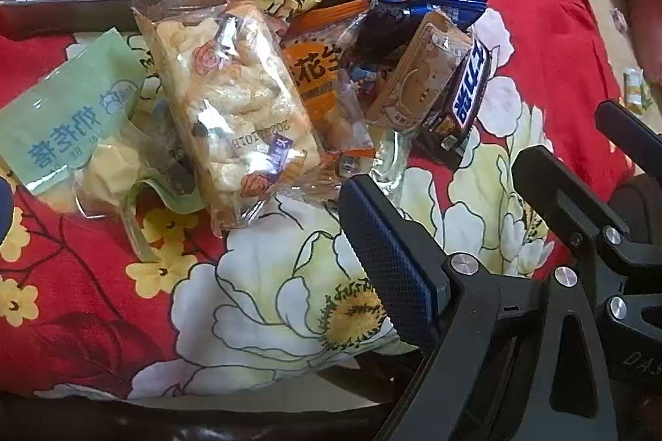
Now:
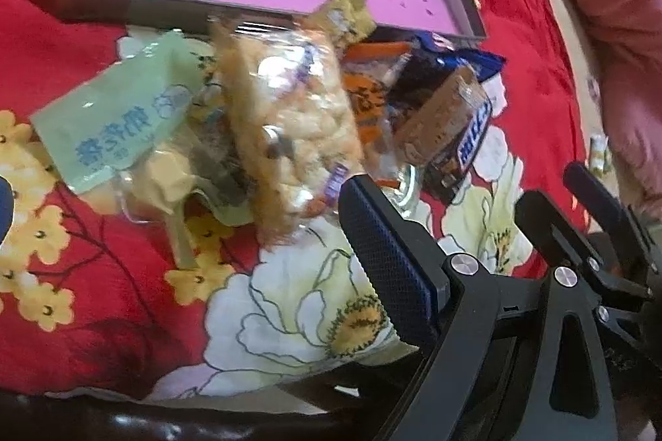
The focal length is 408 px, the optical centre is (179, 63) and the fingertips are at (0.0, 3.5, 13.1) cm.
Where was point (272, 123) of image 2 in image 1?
[194, 102]
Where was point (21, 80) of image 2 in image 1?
out of view
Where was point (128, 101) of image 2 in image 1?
[75, 102]
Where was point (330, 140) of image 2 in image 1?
[266, 111]
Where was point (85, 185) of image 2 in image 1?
[43, 186]
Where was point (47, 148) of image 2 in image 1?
[2, 154]
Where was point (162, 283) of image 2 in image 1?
[123, 276]
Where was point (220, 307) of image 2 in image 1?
[186, 299]
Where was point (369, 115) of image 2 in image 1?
[322, 80]
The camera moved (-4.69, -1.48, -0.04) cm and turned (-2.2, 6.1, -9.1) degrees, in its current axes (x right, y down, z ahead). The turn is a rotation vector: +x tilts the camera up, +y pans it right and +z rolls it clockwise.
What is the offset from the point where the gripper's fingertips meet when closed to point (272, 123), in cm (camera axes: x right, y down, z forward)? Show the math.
Match in image 1: (194, 102)
Lens distortion: small
With the camera's turn undone = (194, 102) rotated by (2.2, -6.1, 9.1) degrees = (146, 85)
Disparity in x = 146 - 272 = -126 px
Pixels from centre = 146 - 179 = -33 px
Depth = (focal length * move right - pixels from centre * move ahead) / disparity = (408 * (-4.69) - (-33) * (-0.04)) / (-126) = (-1913.52 - 1.32) / (-126) = -1914.84 / (-126) = 15.2 cm
Right of the camera = (x - centre x) * depth / focal length = (272 - 179) * 15.2 / 408 = 3.5 cm
Down from the camera = (y - centre y) * depth / focal length = (123 - 63) * 15.2 / 408 = 2.2 cm
Offset = (right, down, depth) - fingertips = (3.5, 2.2, 15.2) - (0.0, 3.5, 13.1) = (3.5, -1.3, 2.1) cm
Would the fingertips close on that exact spot? no
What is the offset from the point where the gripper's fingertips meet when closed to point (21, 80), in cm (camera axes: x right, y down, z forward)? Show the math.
Match in image 1: out of view, so can't triangulate
Estimated depth ~ 17.6 cm
Right of the camera ~ -7.2 cm
Down from the camera ~ 0.8 cm
Offset = (right, down, depth) - fingertips = (-7.2, 0.8, 17.6) - (0.0, 3.5, 13.1) = (-7.2, -2.7, 4.5) cm
Would the fingertips close on that exact spot? no
